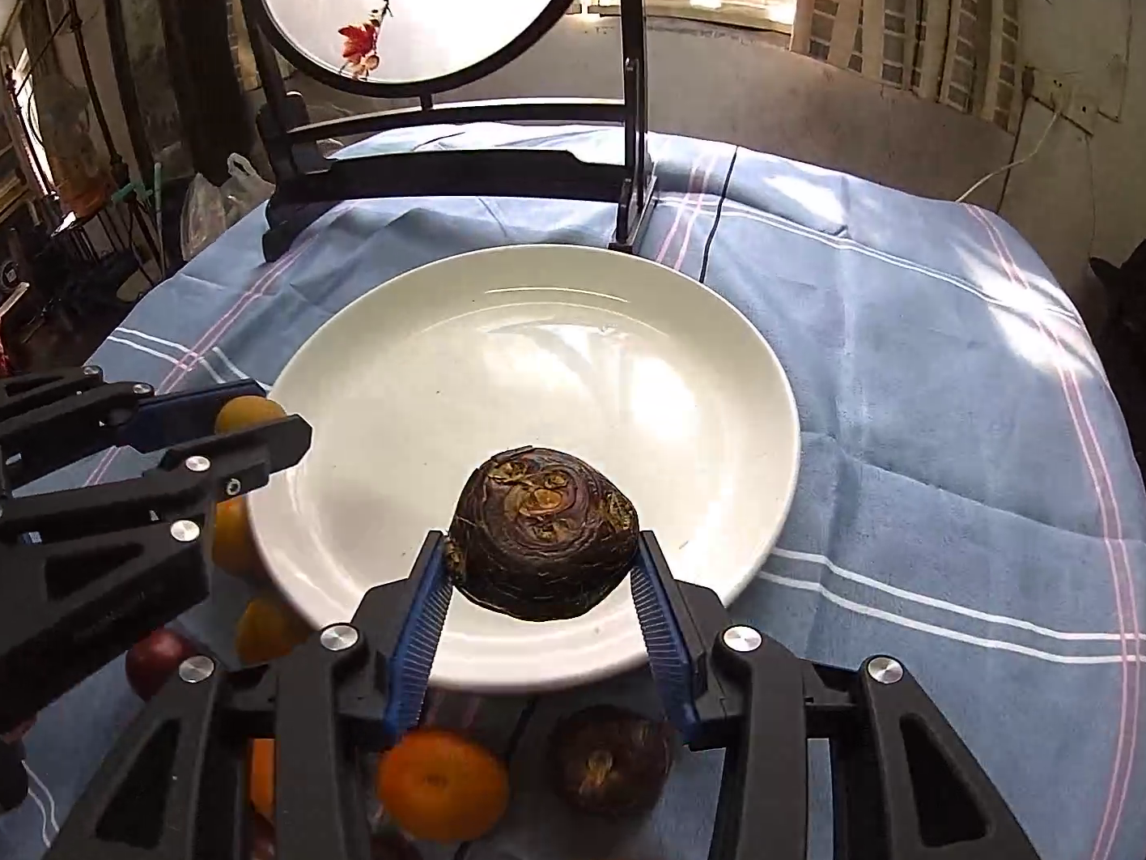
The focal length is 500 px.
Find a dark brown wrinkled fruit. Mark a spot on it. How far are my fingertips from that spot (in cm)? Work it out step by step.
Where the fingertips would meet: at (547, 555), depth ~ 12.9 cm
Dark brown wrinkled fruit: at (545, 531), depth ~ 10.4 cm
Ahead = object depth - fingertip depth = 10.4 - 12.9 = -2.5 cm
Right of the fingertips ~ -0.1 cm
Down from the fingertips ~ -1.2 cm
Straight-line distance = sqrt(ahead**2 + right**2 + down**2) = sqrt((-2.5)**2 + (-0.1)**2 + (-1.2)**2) = 2.8 cm
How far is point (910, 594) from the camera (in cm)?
16.6
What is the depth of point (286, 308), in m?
0.331
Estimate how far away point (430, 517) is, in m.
0.212
